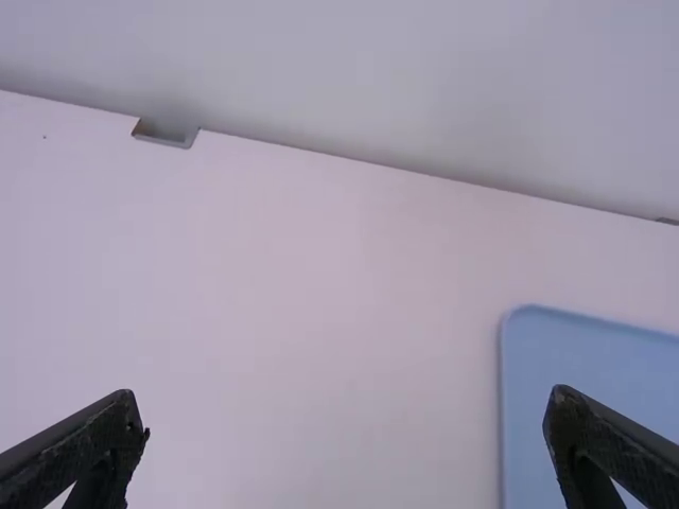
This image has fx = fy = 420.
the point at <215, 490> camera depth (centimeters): 28
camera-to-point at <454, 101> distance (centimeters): 40
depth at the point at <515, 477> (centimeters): 31
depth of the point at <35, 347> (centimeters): 32
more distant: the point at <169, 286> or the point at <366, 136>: point at <366, 136>
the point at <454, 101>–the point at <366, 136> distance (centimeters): 10
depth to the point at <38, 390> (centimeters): 30
